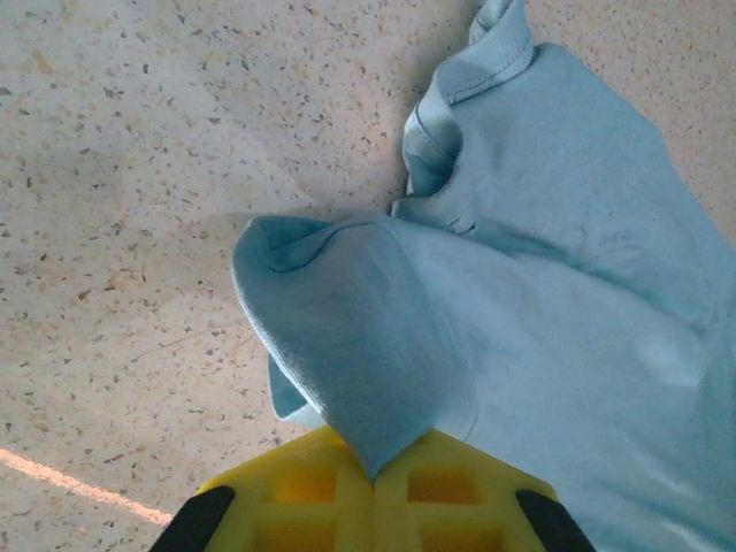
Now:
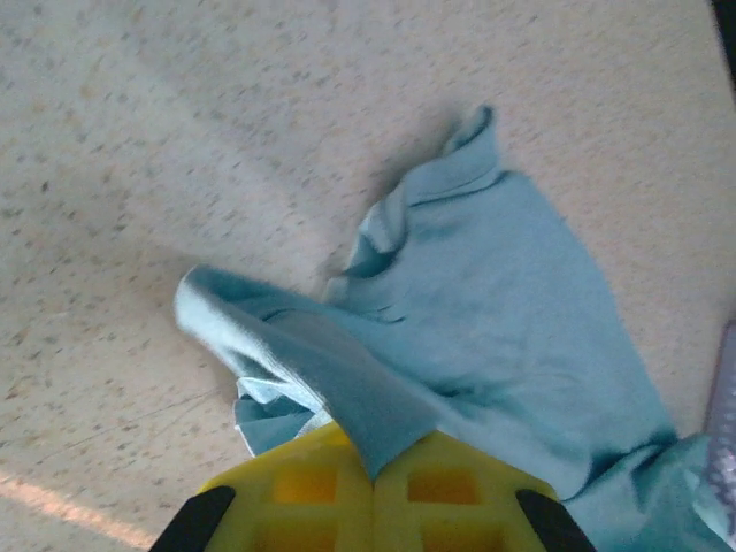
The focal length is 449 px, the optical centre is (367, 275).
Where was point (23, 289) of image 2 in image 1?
[122, 175]
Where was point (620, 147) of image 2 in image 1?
[676, 88]
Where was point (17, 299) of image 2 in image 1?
[117, 186]
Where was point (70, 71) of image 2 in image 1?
out of view
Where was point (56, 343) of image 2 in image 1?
[152, 236]
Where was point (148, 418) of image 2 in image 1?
[236, 324]
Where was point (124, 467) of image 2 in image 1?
[212, 373]
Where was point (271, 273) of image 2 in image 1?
[355, 183]
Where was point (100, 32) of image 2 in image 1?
out of view
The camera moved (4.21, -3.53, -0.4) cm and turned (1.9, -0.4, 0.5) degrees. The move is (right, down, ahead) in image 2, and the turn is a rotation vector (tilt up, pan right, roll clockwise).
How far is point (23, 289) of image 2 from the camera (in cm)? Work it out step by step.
In image 1: (122, 175)
Lens distortion: small
Corrected for the turn = (122, 175) rotated by (-1.9, 0.4, -0.5) degrees = (127, 193)
Parallax in x = 127 - 23 = 104 px
Pixels from centre = 127 - 367 = -240 px
Depth = (focal length · move right - pixels from centre · move ahead) / parallax = (449 · 4.21 - (-240) · (-0.4)) / 104 = (1890.29 - 96) / 104 = 1794.29 / 104 = 17.3 cm
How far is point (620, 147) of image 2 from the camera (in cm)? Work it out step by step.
In image 1: (676, 88)
Lens distortion: small
Corrected for the turn = (676, 88) rotated by (-1.9, 0.4, -0.5) degrees = (675, 102)
Parallax in x = 675 - 620 = 55 px
Pixels from centre = 675 - 367 = 308 px
Depth = (focal length · move right - pixels from centre · move ahead) / parallax = (449 · 4.21 - 308 · (-0.4)) / 55 = (1890.29 - (-123.2)) / 55 = 2013.49 / 55 = 36.6 cm
